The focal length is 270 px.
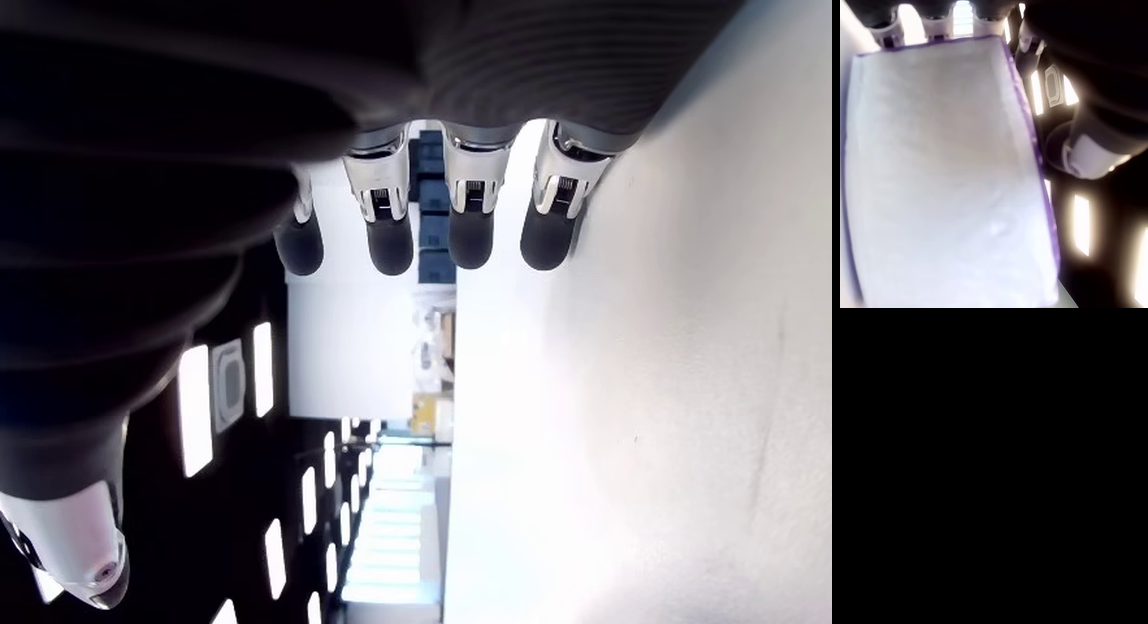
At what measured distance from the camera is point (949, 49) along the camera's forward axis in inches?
4.08

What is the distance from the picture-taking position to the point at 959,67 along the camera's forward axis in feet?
0.336

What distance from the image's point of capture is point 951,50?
10.4 cm

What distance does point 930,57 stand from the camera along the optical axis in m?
0.102

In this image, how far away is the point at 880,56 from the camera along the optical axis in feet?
0.324
